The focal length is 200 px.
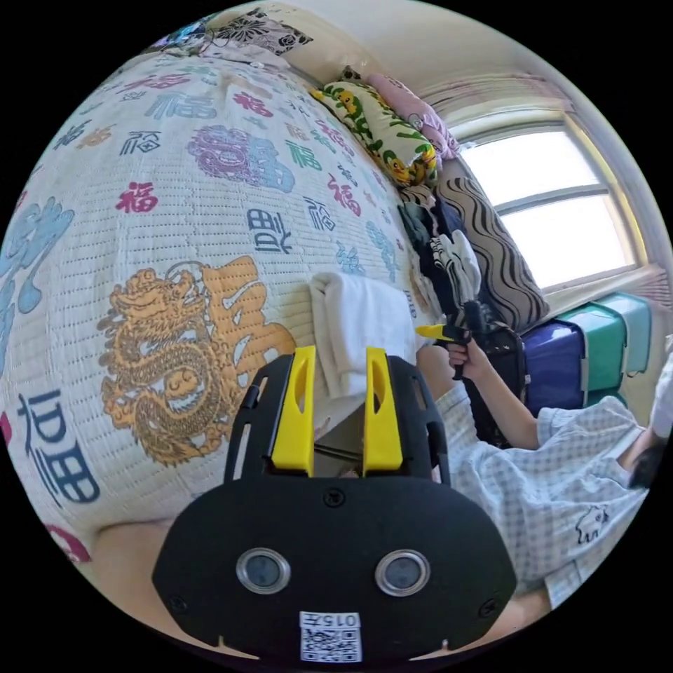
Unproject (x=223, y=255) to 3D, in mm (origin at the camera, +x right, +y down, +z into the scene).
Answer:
(-124, -93, 175)

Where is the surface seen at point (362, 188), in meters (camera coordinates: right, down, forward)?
(0.073, -0.489, 0.507)

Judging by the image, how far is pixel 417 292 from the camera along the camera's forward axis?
64.4 cm

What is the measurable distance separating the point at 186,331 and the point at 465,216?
1.397 metres

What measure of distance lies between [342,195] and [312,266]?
0.270m

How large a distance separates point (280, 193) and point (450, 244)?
62.3 cm

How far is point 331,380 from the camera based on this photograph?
0.780 feet

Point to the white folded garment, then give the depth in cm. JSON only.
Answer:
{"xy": [358, 327], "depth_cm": 24.8}

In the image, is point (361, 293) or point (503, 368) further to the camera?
point (503, 368)

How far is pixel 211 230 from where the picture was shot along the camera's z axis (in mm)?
166

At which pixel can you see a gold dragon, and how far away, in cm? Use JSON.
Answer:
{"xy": [169, 364], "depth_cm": 12.1}

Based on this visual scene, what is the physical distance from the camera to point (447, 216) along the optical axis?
2.368 feet

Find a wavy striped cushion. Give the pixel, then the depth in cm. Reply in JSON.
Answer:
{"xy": [495, 248], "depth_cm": 85.0}

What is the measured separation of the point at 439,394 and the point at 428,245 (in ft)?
1.810

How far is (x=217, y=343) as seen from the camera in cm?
15.9

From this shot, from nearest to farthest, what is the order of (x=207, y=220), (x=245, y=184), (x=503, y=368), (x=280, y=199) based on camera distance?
(x=207, y=220) < (x=245, y=184) < (x=280, y=199) < (x=503, y=368)

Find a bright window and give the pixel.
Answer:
(561, 203)

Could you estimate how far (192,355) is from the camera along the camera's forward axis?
0.139 metres

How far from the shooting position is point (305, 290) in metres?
0.255

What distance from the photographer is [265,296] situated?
206 mm
